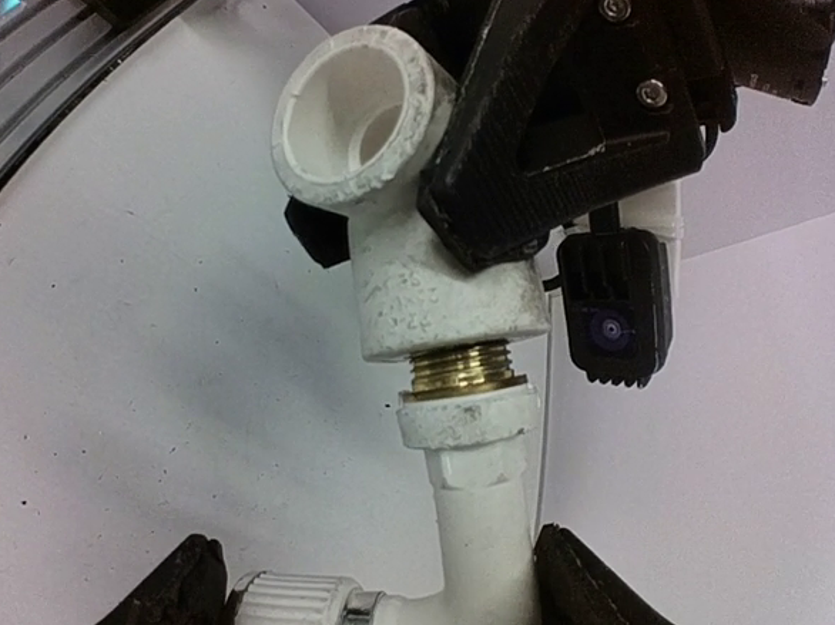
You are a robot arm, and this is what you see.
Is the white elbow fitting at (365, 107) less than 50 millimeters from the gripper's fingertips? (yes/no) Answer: No.
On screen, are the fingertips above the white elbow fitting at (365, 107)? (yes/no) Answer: No.
